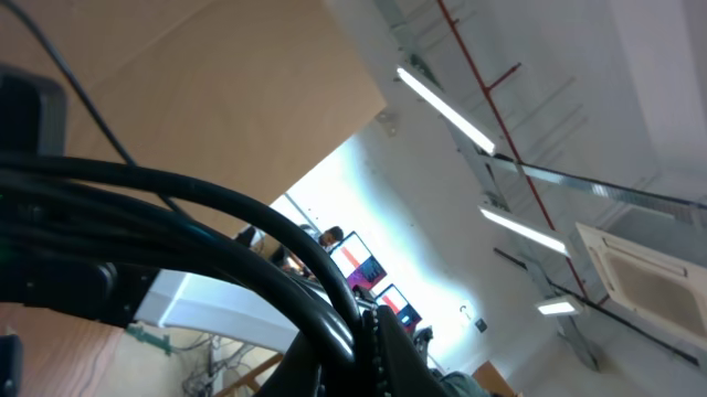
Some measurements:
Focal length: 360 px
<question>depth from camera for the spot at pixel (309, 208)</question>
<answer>3.566 meters</answer>
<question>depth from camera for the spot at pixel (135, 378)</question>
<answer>1.932 meters</answer>
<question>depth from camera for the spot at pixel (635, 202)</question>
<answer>2.562 meters</answer>
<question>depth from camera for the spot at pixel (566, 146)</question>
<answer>3.190 meters</answer>
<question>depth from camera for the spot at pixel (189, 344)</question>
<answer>2.545 meters</answer>
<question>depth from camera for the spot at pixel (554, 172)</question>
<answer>3.023 meters</answer>
